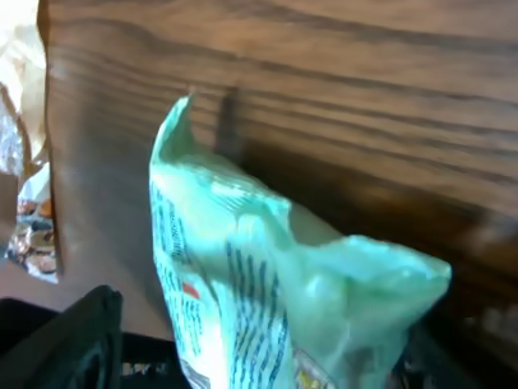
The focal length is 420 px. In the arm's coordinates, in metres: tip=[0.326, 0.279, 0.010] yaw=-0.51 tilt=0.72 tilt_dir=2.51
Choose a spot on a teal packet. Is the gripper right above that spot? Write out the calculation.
Teal packet: at (297, 300)
Spot straight below the gripper: (263, 309)
Error right in the image ≈ 0.015 m
Error up in the image ≈ 0.015 m
Image right, in the arm's axes = (cos(yaw), sin(yaw)) = (cos(-0.51), sin(-0.51)) = (0.873, -0.488)
Image up, in the arm's axes = (-sin(yaw), cos(yaw)) = (0.488, 0.873)
Move = error right · image right + error up · image up = 0.015 · (0.873, -0.488) + 0.015 · (0.488, 0.873) = (0.020, 0.006) m
Target = tip + move = (0.326, 0.279) + (0.020, 0.006) = (0.346, 0.285) m
Length of the move = √(0.020² + 0.006²) = 0.021 m
Lined up (within 0.02 m)? 0.021 ≥ 0.02, so no
